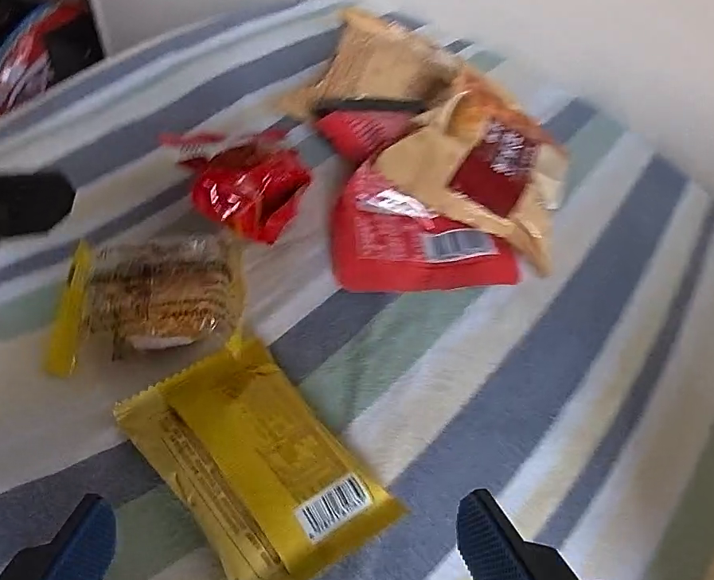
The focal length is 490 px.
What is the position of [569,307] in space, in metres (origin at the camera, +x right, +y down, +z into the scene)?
(0.096, 0.005, 0.208)

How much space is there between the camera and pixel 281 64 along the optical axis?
310 millimetres

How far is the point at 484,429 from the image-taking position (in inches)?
6.84

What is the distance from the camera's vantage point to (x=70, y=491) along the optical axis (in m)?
0.13

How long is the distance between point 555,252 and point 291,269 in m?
0.13

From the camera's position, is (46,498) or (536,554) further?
(46,498)

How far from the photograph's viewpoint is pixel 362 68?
24.5cm

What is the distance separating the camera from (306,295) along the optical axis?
0.20 meters

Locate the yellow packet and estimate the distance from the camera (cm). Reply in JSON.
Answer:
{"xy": [259, 469], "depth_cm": 14.5}

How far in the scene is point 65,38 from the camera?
0.64m

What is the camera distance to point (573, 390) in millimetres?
185

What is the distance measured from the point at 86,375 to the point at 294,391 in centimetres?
7.8

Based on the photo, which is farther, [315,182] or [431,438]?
[315,182]

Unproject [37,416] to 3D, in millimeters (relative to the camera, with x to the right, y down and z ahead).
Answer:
(-110, 41, 141)

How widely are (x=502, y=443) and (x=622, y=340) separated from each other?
8.1cm

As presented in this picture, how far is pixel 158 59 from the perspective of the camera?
31.5 cm

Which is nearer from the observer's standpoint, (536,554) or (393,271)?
(536,554)

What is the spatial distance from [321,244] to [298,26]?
0.764ft
